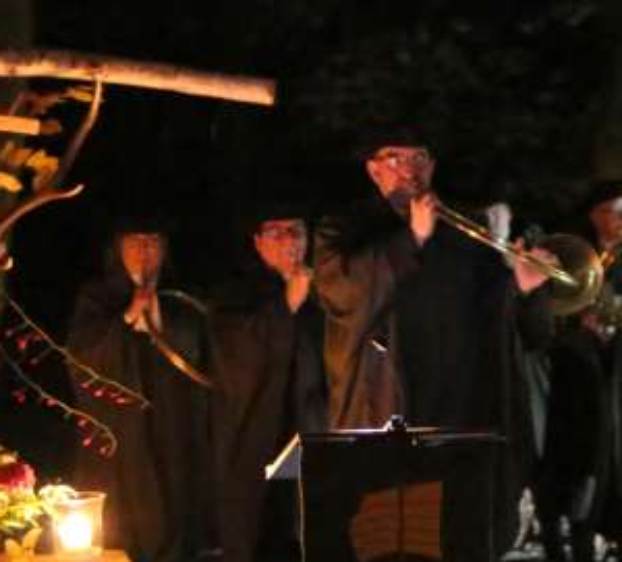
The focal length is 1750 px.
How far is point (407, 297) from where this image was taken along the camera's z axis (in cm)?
724

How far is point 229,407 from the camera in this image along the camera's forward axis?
27.9 feet

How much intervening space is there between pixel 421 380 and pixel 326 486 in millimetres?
2686

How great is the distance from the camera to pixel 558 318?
9670mm

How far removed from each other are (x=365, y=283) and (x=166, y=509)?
2.11 meters

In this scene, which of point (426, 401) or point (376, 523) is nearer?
point (376, 523)

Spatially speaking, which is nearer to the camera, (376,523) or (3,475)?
(376,523)

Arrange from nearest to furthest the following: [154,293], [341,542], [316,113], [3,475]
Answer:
[341,542] → [3,475] → [154,293] → [316,113]

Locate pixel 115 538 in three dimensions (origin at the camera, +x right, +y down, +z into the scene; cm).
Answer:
(-96, 127, 860)

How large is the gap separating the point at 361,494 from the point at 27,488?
2.13 metres

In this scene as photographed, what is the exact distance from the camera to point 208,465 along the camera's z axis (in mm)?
8910

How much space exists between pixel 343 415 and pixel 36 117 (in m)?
1.77

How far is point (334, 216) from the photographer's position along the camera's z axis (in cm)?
739

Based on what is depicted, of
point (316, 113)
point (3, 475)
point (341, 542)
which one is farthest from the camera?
point (316, 113)

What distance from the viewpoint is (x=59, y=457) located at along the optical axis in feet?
56.5

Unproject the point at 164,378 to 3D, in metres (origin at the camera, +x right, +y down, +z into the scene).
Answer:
(-0.73, 0.49, 8.74)

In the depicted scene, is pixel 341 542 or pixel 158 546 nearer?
pixel 341 542

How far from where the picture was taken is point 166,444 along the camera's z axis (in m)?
8.77

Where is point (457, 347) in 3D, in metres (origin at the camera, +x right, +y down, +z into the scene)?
(0.61, 0.28, 7.29)

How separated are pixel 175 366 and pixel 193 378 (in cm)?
15

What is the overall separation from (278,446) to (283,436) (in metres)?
0.06

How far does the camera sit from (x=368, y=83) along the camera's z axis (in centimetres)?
1593

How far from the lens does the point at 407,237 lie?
7.17m
